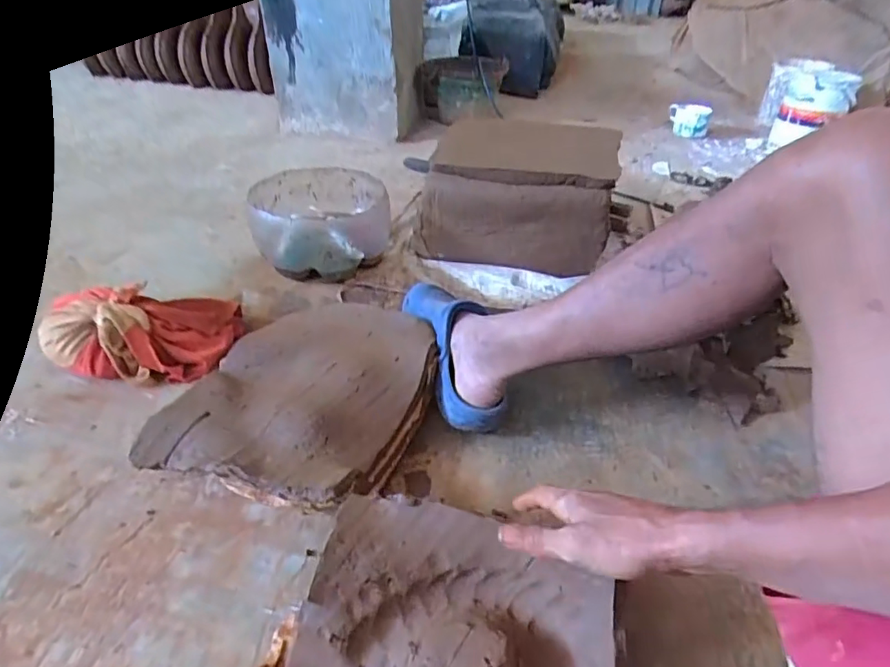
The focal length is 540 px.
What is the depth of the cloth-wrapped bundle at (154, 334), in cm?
76.1
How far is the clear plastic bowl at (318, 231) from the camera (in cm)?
100.4
